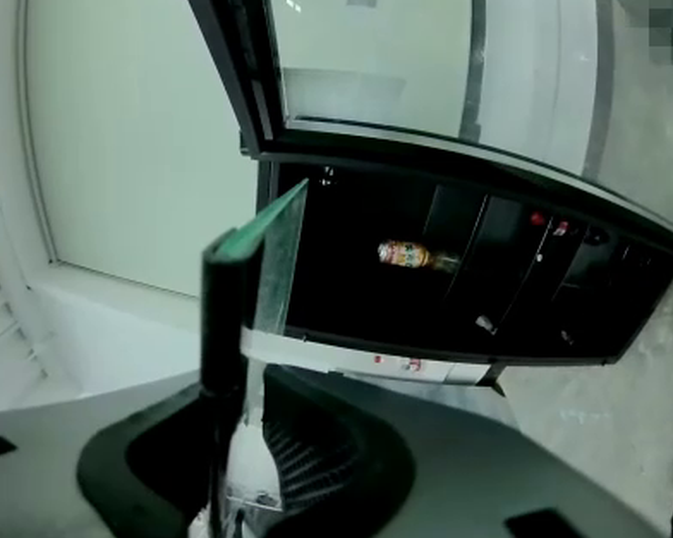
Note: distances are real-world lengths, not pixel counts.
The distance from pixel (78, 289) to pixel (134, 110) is 99.0 centimeters.
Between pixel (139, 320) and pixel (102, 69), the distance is 112.9 centimeters.
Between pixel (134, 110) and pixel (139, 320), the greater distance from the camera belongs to pixel (139, 320).
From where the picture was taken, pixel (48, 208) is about 81.8 centimeters away.
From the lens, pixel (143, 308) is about 97.9 centimeters away.
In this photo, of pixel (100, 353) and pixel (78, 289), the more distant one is pixel (100, 353).
